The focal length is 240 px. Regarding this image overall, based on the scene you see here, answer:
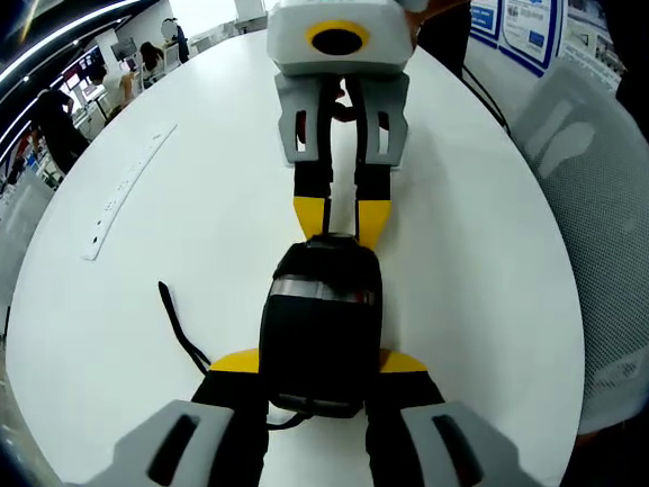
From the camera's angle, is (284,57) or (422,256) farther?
(422,256)

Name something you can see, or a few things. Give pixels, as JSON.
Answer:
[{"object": "blue wall posters", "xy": [529, 19]}]

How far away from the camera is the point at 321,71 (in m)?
0.120

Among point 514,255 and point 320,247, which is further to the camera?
point 514,255

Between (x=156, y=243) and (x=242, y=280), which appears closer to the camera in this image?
(x=242, y=280)

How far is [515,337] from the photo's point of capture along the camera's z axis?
0.135 meters

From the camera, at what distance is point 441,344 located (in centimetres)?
14.5

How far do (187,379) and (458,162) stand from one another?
1.139ft

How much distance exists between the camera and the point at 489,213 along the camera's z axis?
7.72 inches

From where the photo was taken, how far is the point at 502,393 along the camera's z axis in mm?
115

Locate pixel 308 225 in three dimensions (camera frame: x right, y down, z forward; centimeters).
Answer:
(-1.0, -1.2, 15.5)

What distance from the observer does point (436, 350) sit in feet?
0.469

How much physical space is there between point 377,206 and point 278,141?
192 mm

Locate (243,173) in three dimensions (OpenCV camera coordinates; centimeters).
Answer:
(-9.3, -8.0, 25.3)

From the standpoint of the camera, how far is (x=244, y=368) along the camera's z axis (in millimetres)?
88

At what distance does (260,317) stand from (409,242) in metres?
0.134

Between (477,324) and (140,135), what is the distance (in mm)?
696

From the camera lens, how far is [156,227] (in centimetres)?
22.8
